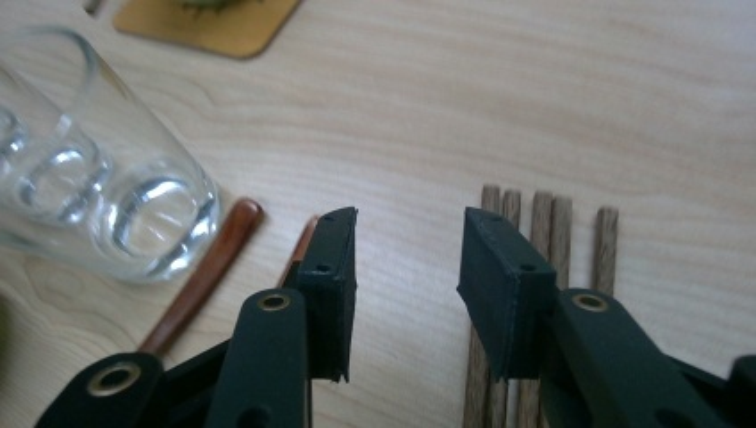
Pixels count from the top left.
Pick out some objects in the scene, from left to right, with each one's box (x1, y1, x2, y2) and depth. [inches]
tan coaster: [114, 0, 300, 59], 9.6 in
reddish brown wooden stick: [139, 198, 264, 357], 7.0 in

